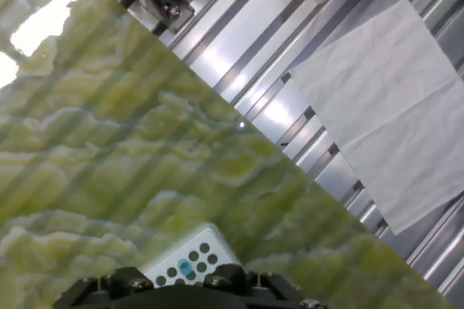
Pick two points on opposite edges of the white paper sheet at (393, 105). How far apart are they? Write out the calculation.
True size ≈ 18.2 cm
Endpoints: (347, 33), (453, 196)
Size in the image = √((453 - 347)² + (196 - 33)²) = 194 px
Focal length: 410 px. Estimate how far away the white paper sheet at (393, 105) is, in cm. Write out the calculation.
Depth = focal length · true size / size in the image = 410 · 18.2 / 194 = 38.5 cm
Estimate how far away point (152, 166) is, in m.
0.37
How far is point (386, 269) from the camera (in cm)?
37.6
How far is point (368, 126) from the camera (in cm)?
38.5
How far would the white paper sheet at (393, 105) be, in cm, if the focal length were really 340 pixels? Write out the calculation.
Depth = focal length · true size / size in the image = 340 · 18.2 / 194 = 31.9 cm
